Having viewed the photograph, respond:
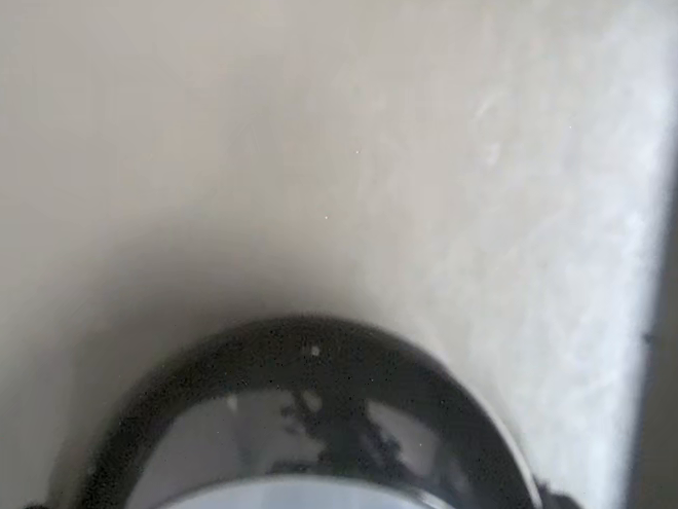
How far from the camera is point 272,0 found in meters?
0.10

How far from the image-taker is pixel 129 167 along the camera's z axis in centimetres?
10.3

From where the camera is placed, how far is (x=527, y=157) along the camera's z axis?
10.8 cm

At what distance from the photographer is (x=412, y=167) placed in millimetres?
107

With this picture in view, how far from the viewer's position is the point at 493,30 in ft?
0.34

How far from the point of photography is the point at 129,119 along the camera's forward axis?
3.98 inches

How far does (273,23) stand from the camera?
9.9cm

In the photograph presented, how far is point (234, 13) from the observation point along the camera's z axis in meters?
0.10
